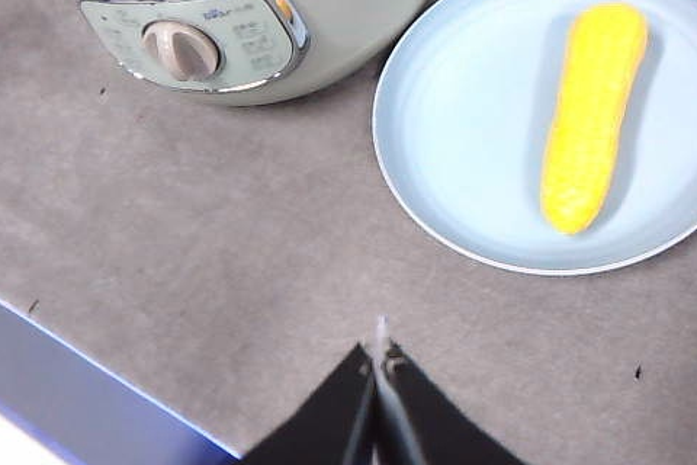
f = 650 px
(1) The camera defines the axes x right, y down, z forward. What's the position of the corn relative to it in inches?
Solution: (4.3, -2.3, 13.1)
